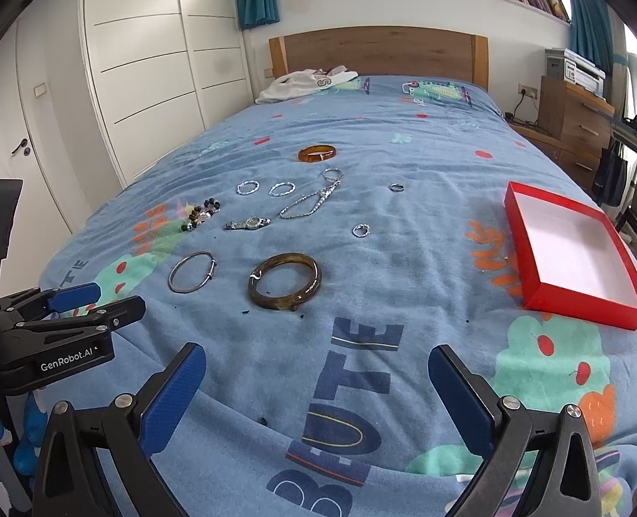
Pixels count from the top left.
1. How far from the camera would you say the blanket near (397, 276) is?
24.6 cm
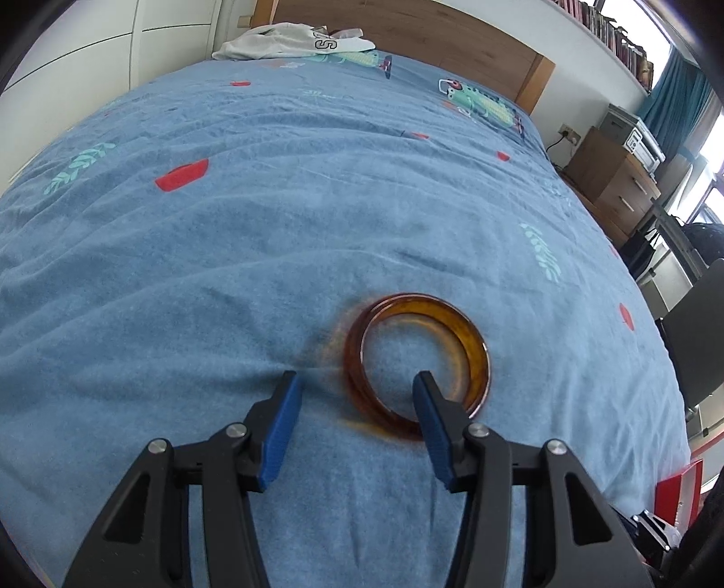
2. How far from the camera would you say the blue bedspread near (226, 271) is?
12.6 cm
